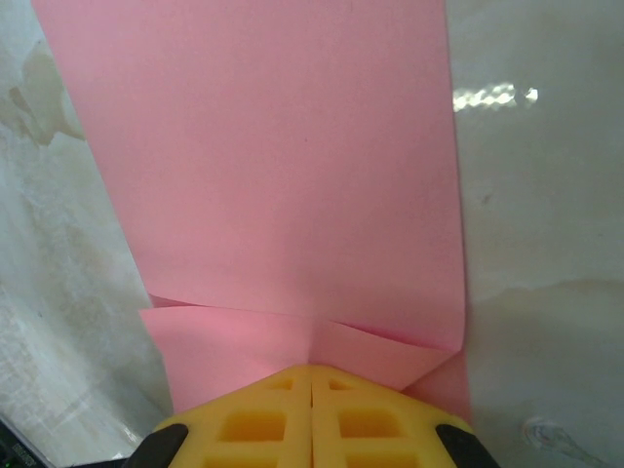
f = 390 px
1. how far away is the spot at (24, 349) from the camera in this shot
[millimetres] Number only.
243
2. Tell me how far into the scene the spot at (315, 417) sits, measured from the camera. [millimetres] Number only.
65
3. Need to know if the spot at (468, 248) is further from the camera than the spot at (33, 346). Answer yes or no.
no
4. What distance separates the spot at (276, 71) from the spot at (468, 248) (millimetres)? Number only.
45
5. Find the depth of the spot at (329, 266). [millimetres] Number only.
76
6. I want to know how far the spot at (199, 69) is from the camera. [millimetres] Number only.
78
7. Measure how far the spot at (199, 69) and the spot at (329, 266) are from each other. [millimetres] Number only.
48
